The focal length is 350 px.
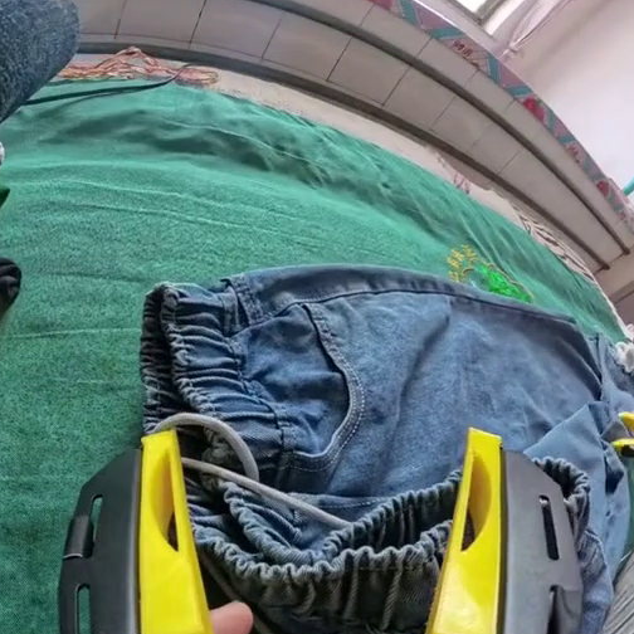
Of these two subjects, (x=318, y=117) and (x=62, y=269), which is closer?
(x=62, y=269)

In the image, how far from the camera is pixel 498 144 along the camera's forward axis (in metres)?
1.862

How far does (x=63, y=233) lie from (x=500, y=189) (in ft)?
7.843

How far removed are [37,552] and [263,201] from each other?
0.500 m

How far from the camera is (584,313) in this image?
1.072m

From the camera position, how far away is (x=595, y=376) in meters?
0.728

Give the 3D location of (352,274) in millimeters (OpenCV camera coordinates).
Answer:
(45, -55, 462)

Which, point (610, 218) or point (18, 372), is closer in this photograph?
point (18, 372)

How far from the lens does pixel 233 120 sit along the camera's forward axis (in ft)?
2.031

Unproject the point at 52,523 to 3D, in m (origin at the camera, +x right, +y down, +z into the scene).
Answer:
(-0.197, 0.131, 0.182)

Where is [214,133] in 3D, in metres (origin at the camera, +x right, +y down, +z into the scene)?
(-0.172, -0.326, 0.584)

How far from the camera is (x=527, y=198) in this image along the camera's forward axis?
7.287ft

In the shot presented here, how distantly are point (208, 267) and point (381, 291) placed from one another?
22.4cm

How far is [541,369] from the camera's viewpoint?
62.7cm

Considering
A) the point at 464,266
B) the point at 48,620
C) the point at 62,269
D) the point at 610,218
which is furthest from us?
the point at 610,218

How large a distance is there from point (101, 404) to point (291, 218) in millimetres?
366

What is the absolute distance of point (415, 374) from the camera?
404 mm

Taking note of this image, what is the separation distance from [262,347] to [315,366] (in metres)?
0.056

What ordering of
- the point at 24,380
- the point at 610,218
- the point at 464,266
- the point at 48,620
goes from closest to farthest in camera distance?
the point at 48,620, the point at 24,380, the point at 464,266, the point at 610,218

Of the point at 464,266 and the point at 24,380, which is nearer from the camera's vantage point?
the point at 24,380

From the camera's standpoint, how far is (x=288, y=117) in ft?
2.448

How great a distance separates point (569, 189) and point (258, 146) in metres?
2.507

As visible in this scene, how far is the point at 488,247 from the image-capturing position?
0.849 metres
